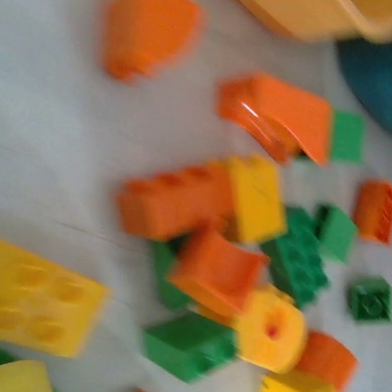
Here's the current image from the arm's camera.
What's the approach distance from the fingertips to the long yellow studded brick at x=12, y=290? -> 0.048 m.
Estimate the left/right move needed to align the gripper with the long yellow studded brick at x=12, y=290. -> 0.082 m to the left.
